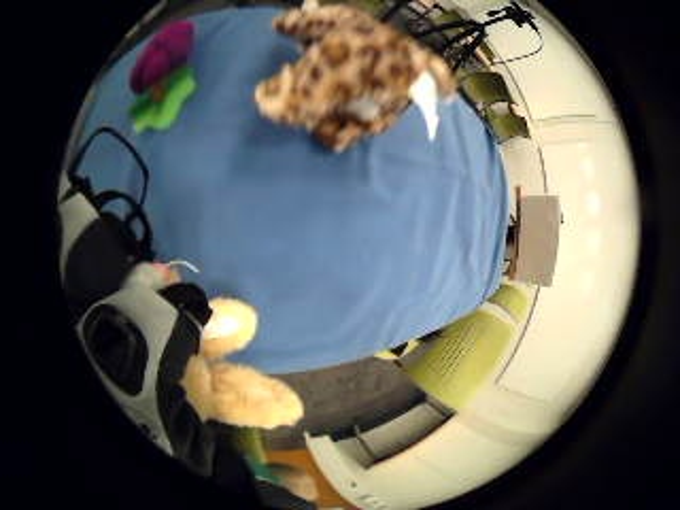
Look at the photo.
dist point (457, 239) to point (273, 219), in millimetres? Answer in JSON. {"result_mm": 269}
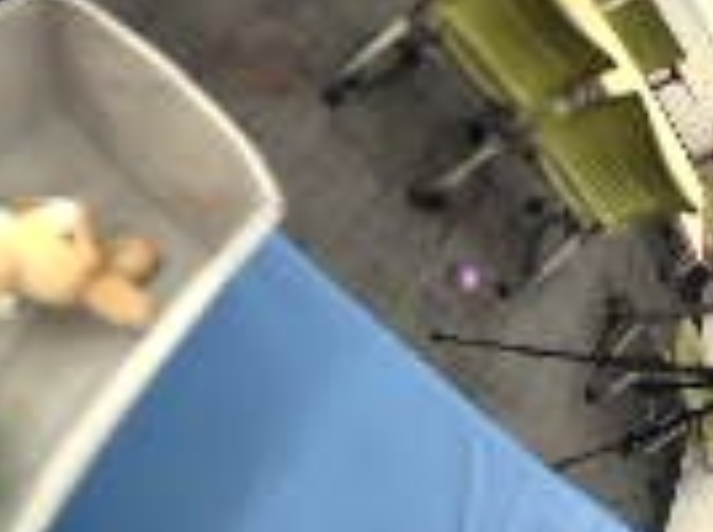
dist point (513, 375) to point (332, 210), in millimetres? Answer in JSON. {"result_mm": 949}
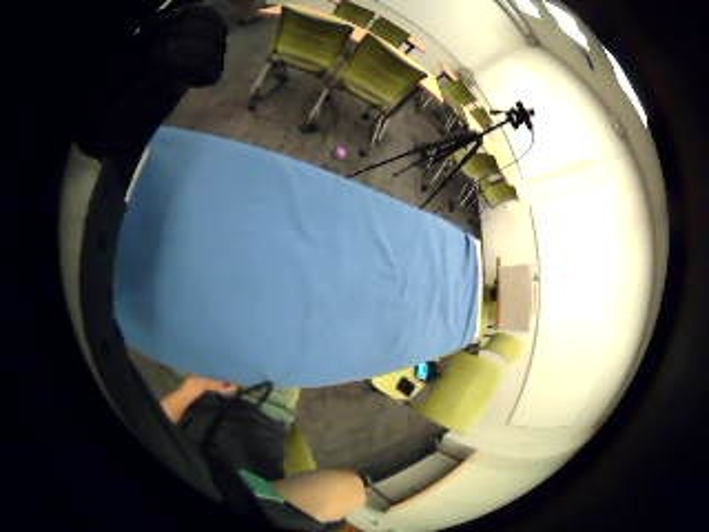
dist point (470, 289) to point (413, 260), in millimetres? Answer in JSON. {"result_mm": 383}
